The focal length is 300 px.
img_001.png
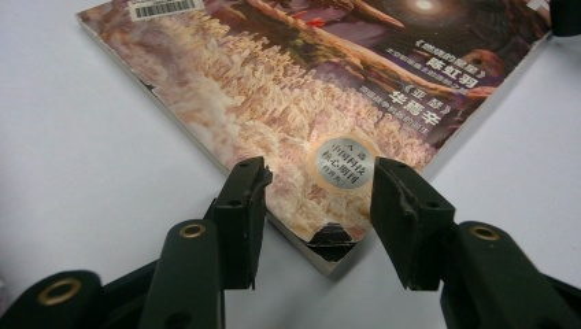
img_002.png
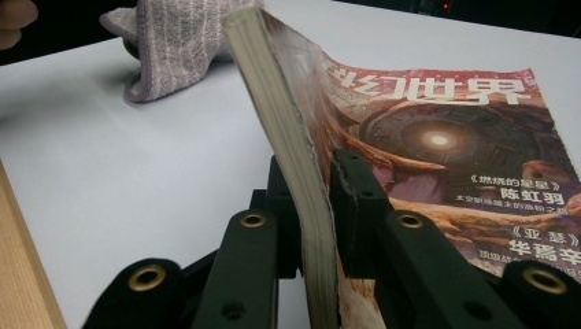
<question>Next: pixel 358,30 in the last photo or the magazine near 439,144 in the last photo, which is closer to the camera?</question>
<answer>The magazine near 439,144 in the last photo</answer>
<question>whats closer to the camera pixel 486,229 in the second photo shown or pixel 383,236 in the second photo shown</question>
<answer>Pixel 383,236 in the second photo shown</answer>
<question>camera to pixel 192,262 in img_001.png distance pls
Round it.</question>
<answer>0.06m</answer>
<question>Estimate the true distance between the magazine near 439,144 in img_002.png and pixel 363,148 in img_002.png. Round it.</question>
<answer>0.05m</answer>
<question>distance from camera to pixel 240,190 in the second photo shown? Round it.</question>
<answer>0.18m</answer>
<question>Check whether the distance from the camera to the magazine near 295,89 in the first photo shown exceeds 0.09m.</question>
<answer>Yes</answer>
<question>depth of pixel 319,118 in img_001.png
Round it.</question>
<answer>0.13m</answer>
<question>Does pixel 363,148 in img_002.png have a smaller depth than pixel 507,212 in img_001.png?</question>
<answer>No</answer>
